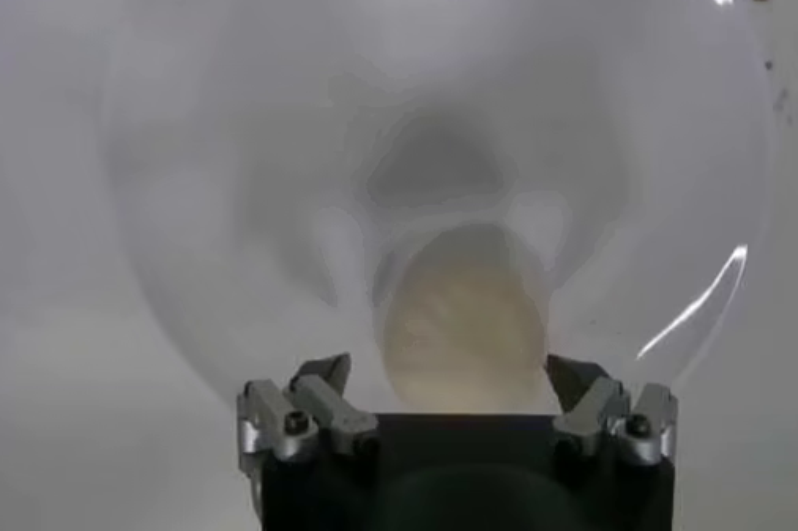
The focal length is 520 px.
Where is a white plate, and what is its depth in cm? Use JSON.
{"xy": [574, 62], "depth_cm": 25.7}
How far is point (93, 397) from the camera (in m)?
0.26
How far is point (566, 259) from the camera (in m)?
0.27
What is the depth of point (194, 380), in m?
0.26
